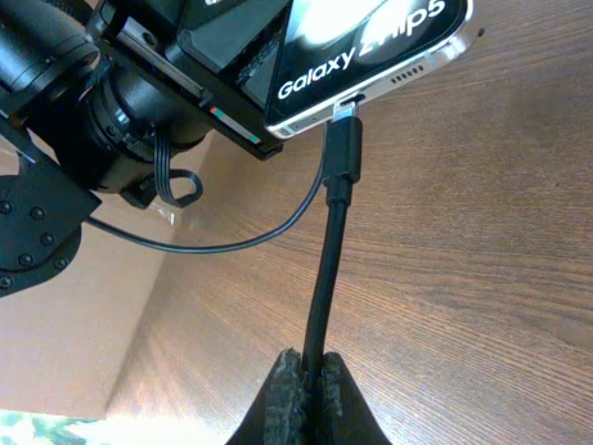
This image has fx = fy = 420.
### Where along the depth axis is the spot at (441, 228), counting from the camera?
29.4 centimetres.

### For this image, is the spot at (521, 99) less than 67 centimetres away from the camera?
Yep.

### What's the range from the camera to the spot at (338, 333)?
34.3 centimetres.

